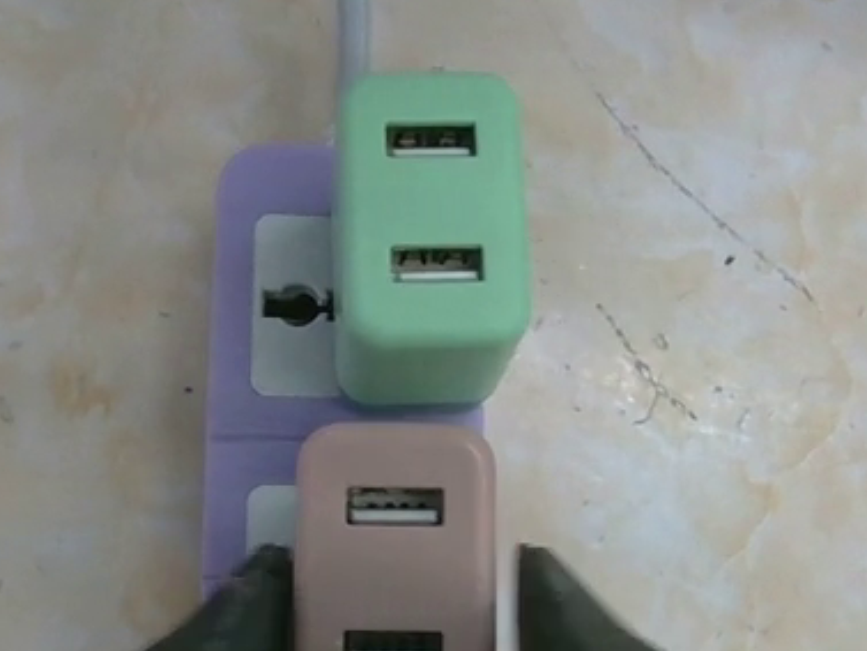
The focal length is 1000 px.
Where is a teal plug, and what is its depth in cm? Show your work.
Location: (431, 219)
Opposite edges: (432, 72), (432, 403)
Apparent size = 403 - 72 = 331 px
Real size ≈ 4.6 cm
Distance = focal length · real size / apparent size = 1000 · 4.6 / 331 = 13.9 cm
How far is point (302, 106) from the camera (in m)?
0.217
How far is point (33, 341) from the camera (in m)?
0.201
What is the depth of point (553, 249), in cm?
21.7
